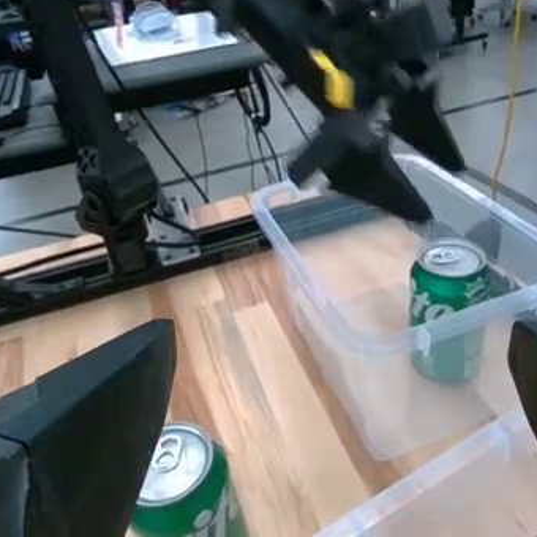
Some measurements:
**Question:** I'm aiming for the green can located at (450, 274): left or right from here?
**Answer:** Right

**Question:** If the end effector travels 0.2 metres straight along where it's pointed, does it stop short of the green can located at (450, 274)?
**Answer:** Yes

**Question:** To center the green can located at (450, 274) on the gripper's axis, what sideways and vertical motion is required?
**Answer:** Right 0.114 metres and down 0.100 metres

